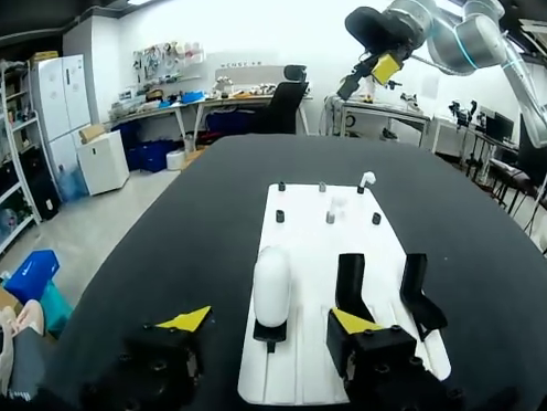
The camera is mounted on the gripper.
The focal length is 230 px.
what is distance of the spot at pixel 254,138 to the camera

654 millimetres

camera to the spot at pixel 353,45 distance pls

2337 millimetres

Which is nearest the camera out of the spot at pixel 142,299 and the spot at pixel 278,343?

the spot at pixel 278,343

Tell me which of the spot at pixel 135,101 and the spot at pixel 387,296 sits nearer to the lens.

the spot at pixel 387,296

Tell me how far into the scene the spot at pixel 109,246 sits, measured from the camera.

1367 millimetres

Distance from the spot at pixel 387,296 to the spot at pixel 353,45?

3170 millimetres

